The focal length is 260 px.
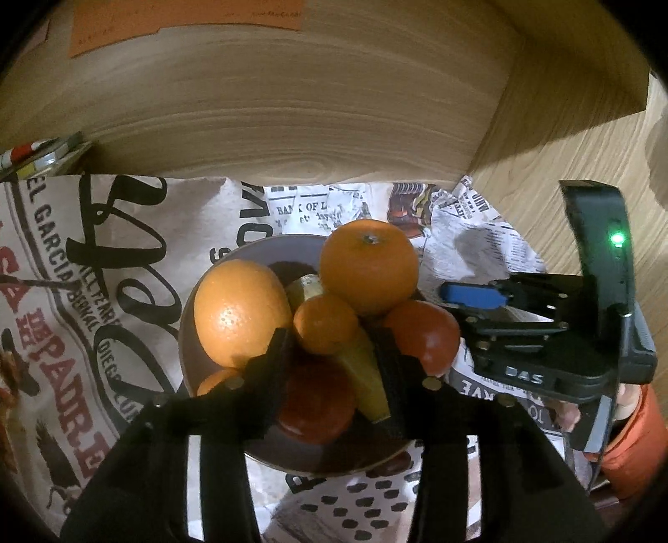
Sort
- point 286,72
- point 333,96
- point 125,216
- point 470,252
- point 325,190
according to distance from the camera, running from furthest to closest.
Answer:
point 470,252, point 325,190, point 333,96, point 286,72, point 125,216

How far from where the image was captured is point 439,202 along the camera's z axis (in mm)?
388

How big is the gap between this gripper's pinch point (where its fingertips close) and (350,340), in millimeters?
11

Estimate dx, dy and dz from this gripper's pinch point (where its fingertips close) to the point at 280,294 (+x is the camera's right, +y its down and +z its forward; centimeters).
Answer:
(-2.8, -2.1, 0.4)

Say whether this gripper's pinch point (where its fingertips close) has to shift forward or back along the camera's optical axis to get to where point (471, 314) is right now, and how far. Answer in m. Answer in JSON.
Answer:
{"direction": "forward", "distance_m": 0.023}

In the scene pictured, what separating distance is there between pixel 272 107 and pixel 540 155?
34.7cm

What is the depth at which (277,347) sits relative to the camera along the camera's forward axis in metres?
0.099

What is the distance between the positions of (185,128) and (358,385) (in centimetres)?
24.0

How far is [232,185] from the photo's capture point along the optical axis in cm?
20.5

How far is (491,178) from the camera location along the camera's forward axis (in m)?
0.332

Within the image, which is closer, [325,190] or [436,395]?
[436,395]

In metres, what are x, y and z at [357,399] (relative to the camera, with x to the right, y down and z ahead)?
(0.013, 0.076, 0.136)

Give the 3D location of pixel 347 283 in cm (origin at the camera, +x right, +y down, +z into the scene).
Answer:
(0.7, 0.8, 14.3)

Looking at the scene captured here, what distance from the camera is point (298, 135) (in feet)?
0.753

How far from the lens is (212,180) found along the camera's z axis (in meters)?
0.184

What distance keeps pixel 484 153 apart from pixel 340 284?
0.356 metres

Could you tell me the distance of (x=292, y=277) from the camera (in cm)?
21.1

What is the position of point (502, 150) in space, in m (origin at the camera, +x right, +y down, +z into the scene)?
(0.257, -0.182, 0.299)

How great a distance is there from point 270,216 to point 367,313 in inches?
6.14

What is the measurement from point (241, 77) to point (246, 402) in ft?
0.745

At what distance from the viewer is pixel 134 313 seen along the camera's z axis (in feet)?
0.505

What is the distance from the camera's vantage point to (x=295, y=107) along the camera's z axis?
205 mm

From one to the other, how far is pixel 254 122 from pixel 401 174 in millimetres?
210

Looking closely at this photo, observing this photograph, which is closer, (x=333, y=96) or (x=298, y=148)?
(x=333, y=96)

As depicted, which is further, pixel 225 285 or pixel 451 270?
pixel 451 270

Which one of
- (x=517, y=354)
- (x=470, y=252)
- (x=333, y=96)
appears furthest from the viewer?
(x=470, y=252)

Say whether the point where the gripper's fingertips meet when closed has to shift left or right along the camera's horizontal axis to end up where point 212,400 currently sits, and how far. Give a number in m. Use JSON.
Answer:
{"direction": "left", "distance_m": 0.037}
